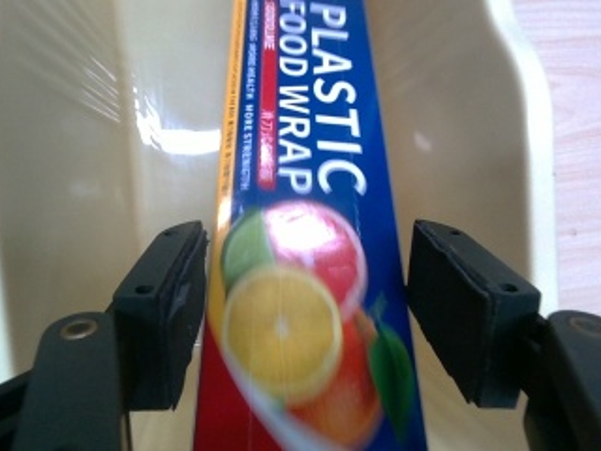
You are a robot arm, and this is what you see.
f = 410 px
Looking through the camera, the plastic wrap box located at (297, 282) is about 0.096 m away.
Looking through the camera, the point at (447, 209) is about 0.163 m away.
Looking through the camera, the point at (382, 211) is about 0.111 m away.
